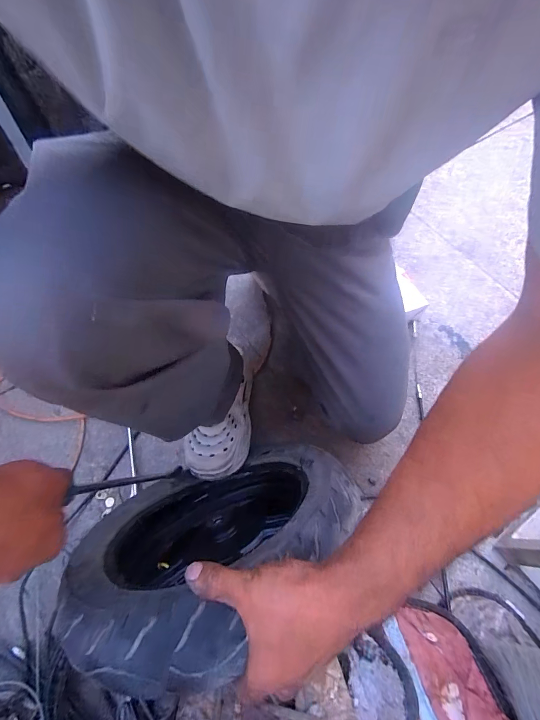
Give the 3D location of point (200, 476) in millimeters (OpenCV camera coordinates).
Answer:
(-114, 191, 554)

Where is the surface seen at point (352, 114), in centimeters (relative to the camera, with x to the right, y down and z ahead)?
(5.2, -15.2, 20.9)

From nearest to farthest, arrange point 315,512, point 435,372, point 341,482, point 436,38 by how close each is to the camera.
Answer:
point 436,38
point 315,512
point 341,482
point 435,372

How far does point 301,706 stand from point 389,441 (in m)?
0.41

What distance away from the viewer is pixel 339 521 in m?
0.34

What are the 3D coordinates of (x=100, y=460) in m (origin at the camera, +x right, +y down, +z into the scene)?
(-0.327, 0.193, 0.649)

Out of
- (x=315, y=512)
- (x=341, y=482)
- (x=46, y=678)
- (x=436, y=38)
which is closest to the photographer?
(x=436, y=38)

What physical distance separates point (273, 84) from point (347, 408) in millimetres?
449

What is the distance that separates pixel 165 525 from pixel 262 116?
0.54m

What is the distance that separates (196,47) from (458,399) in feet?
0.89

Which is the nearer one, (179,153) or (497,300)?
(179,153)

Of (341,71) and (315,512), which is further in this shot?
(315,512)

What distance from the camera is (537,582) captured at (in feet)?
1.80

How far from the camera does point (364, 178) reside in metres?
0.25

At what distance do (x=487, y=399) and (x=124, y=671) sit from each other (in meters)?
0.34

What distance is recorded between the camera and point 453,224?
94.4 cm

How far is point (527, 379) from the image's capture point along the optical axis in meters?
0.21

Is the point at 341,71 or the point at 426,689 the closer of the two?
the point at 341,71

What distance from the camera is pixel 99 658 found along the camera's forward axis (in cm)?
27.7

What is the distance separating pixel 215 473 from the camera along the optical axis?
544 millimetres

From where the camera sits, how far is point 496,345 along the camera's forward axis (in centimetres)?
23.2

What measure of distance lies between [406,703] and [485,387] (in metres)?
0.44

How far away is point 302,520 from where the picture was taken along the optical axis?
338 millimetres
